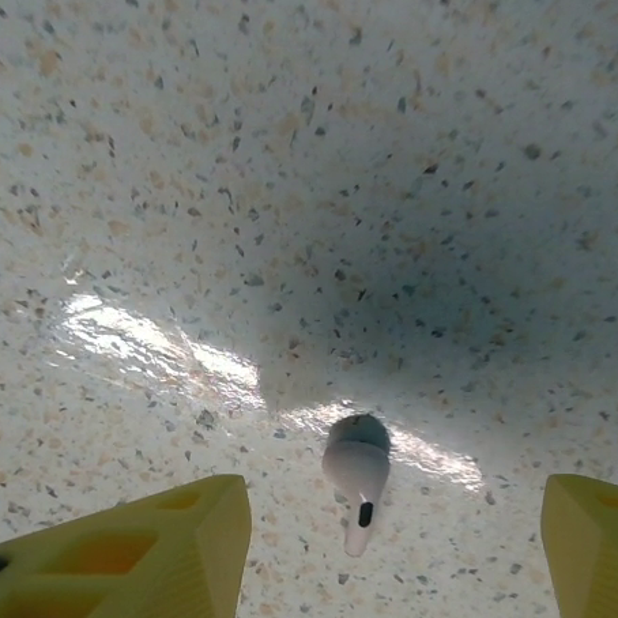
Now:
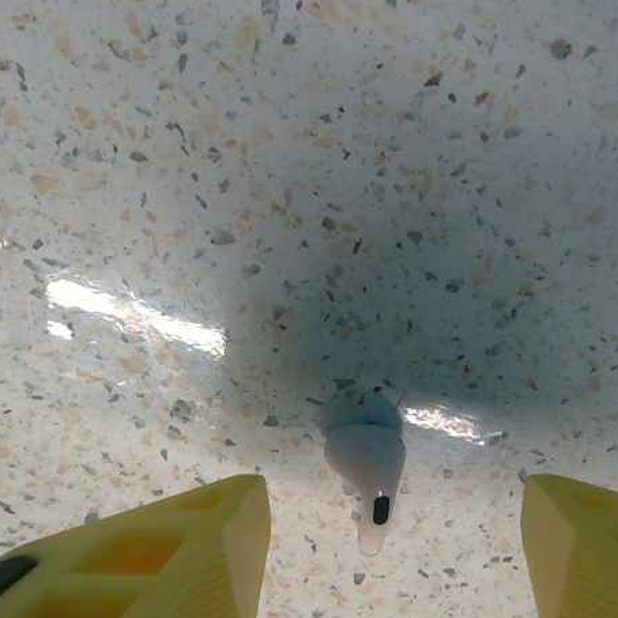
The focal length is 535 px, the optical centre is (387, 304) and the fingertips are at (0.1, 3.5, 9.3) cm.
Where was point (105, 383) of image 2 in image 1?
[146, 391]
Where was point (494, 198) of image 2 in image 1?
[475, 263]
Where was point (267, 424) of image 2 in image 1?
[276, 436]
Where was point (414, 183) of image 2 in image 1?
[411, 247]
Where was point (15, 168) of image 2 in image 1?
[97, 214]
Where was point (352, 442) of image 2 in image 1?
[346, 456]
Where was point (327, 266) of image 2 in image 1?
[336, 308]
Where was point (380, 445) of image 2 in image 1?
[369, 460]
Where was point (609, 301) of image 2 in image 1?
[566, 353]
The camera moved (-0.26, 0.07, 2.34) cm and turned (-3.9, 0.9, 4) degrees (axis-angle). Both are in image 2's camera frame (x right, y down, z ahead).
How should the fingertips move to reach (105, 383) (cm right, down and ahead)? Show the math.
In image 1: (146, 391)
Lens distortion: small
With the camera's turn undone = (146, 391) rotated by (3.9, -0.9, -4) degrees = (144, 371)
Shift in x = 144 - 105 = 39 px
Pixels from centre = 144 - 387 = -243 px
Depth = (focal length * move right - pixels from centre * move ahead) / shift = (535 * (-0.26) - (-243) * 2.34) / 39 = (-139.1 - (-568.62)) / 39 = 429.52 / 39 = 11.0 cm
Right of the camera = (x - centre x) * depth / focal length = (105 - 387) * 11.0 / 535 = -5.8 cm
Down from the camera = (y - centre y) * depth / focal length = (383 - 304) * 11.0 / 535 = 1.6 cm
Offset = (right, down, depth) - fingertips = (-5.8, 1.6, 11.0) - (0.1, 3.5, 9.3) = (-5.9, -1.9, 1.7) cm
Between the fingers? no
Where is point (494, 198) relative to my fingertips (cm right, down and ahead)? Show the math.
In image 1: (475, 263)
Lens distortion: small
With the camera's turn undone = (475, 263) rotated by (3.9, -0.9, -4) degrees = (463, 220)
Shift in x = 463 - 494 = -31 px
Pixels from centre = 463 - 387 = 76 px
Depth = (focal length * move right - pixels from centre * move ahead) / shift = (535 * (-0.26) - 76 * 2.34) / (-31) = (-139.1 - 177.84) / (-31) = -316.94 / (-31) = 10.2 cm
Right of the camera = (x - centre x) * depth / focal length = (494 - 387) * 10.2 / 535 = 2.0 cm
Down from the camera = (y - centre y) * depth / focal length = (198 - 304) * 10.2 / 535 = -2.0 cm
Offset = (right, down, depth) - fingertips = (2.0, -2.0, 10.2) - (0.1, 3.5, 9.3) = (1.9, -5.5, 0.9) cm
Between the fingers? no
